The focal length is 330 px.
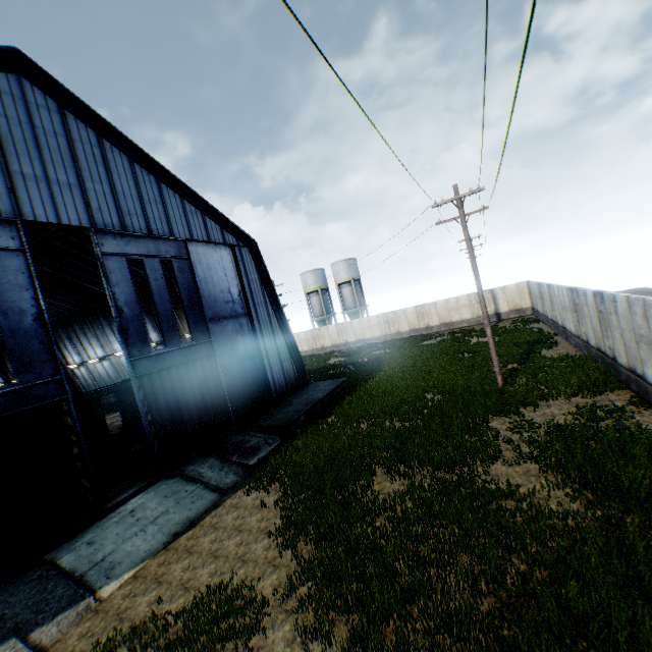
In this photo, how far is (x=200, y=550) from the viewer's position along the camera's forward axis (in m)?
9.27

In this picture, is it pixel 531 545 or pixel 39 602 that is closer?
pixel 531 545

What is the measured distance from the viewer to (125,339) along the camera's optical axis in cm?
1336

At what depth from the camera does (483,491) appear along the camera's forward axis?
8.48 metres

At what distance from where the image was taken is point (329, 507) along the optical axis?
9.63m

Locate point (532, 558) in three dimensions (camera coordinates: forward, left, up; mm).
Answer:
(6078, -3846, -4340)

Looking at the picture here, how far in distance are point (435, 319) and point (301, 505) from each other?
3335 cm

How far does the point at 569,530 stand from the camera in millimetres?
6605

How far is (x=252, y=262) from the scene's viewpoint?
22188 millimetres

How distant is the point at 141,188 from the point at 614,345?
2173cm

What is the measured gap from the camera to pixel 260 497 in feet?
37.2

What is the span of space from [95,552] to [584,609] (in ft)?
39.1

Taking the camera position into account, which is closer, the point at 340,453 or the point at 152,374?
the point at 340,453

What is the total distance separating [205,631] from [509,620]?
18.8 feet

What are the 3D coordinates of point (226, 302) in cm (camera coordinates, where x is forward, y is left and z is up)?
(1922, 586, 141)

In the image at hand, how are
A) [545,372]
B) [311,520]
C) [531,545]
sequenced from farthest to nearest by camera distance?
[545,372] → [311,520] → [531,545]

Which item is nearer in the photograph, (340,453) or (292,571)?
(292,571)

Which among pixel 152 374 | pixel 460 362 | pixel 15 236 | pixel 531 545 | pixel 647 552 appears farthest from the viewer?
pixel 460 362

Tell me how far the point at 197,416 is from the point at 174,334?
13.3 feet

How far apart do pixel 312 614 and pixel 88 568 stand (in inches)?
275

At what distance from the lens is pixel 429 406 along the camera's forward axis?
15062 millimetres

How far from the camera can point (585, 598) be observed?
4.98 metres

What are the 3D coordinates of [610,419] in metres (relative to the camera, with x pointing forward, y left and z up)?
(10.71, -9.36, -3.06)
